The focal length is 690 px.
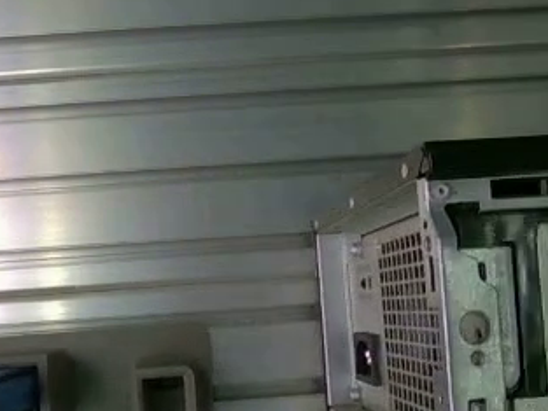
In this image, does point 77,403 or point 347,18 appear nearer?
point 77,403

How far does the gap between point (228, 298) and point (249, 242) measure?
1.29 inches

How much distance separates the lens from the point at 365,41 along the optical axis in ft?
1.336

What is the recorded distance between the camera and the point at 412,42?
0.411 metres

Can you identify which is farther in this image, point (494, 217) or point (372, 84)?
point (372, 84)

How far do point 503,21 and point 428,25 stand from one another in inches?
1.71

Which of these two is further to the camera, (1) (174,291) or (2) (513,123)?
(2) (513,123)

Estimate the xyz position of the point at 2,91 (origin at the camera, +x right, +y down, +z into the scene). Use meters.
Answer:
(-0.150, -0.063, 0.374)

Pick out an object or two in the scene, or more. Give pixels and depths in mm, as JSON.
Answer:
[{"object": "counter", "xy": [67, 55], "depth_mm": 382}]

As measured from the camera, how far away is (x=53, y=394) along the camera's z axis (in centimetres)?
31.7

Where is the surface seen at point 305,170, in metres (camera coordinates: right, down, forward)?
(0.016, -0.019, 0.391)

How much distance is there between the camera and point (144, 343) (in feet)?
1.182

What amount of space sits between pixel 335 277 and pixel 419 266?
0.105m

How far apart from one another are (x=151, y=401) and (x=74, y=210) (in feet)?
0.366

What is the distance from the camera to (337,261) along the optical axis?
37.2 cm

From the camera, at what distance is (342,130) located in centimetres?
39.8

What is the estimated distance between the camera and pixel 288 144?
15.43 inches

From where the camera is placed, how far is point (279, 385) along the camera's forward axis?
37.1 cm
